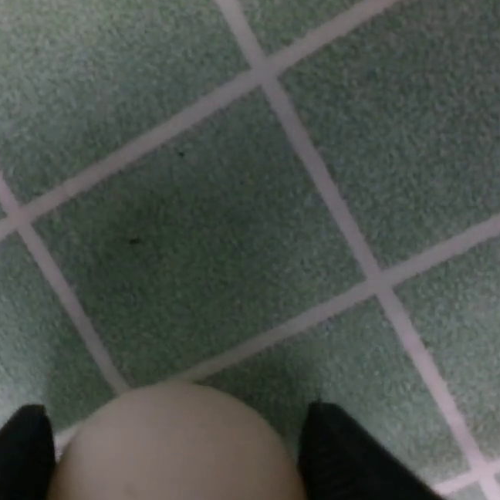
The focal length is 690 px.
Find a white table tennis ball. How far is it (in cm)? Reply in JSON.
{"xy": [177, 481], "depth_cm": 9.4}
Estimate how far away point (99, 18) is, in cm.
11.1
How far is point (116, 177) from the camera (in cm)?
11.7
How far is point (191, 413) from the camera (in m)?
0.102
